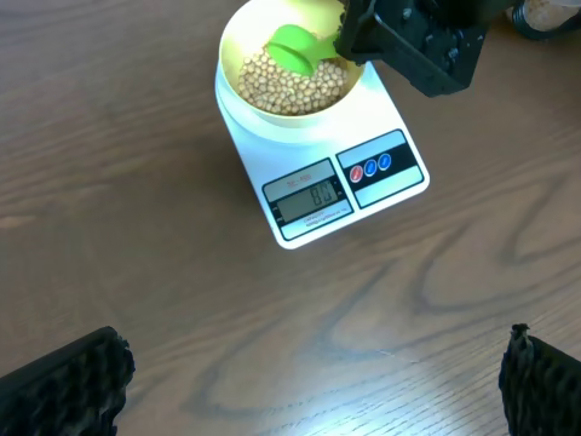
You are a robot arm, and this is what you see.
> Quick one: fingertip distance to the white scale at (334, 168)? (Unit: cm)
27.3
> Quick one: fingertip distance to the bowl at (315, 22)? (Unit: cm)
32.5
> Quick one: fingertip distance to the scoop at (297, 50)? (Unit: cm)
27.1
